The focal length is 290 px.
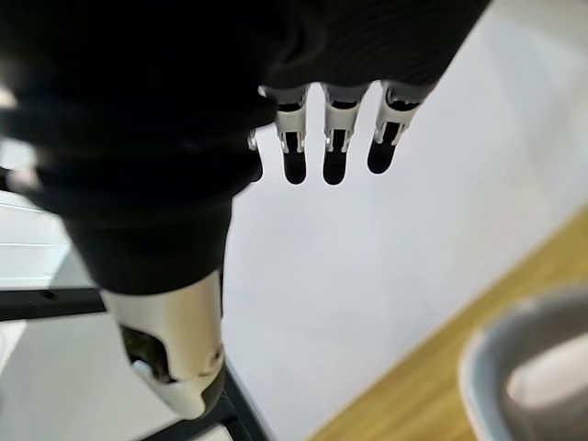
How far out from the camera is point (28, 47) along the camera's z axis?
35mm

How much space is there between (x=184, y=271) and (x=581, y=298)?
237 millimetres

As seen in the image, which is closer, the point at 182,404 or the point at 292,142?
the point at 182,404

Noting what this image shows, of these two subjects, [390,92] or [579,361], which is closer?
[390,92]

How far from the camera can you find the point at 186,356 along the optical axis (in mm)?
77

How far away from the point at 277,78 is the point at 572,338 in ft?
0.751

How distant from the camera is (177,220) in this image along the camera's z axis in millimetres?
54

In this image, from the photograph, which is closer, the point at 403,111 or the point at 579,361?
the point at 403,111

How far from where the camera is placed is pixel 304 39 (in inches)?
2.05

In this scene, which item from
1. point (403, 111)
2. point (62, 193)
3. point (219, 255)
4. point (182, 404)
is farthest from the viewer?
point (403, 111)

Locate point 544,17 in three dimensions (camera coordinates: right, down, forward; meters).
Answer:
(0.242, -0.198, 0.256)

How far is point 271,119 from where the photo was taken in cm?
6.1

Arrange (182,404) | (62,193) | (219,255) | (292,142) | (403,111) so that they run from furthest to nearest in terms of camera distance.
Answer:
(292,142)
(403,111)
(182,404)
(219,255)
(62,193)

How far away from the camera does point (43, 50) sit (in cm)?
3.6

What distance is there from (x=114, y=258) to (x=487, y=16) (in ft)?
1.299

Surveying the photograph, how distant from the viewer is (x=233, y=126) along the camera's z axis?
2.11 inches

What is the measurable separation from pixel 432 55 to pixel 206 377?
0.102 m

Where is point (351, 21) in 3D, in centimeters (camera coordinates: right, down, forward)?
(1.2, -3.7, 5.1)

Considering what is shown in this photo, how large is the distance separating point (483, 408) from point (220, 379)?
0.552 feet

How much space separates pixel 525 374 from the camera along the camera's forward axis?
17.5 centimetres

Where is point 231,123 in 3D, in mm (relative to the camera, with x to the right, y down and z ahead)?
(-9, -20, 53)

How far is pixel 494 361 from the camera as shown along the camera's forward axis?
17.6cm

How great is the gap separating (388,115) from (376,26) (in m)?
0.080
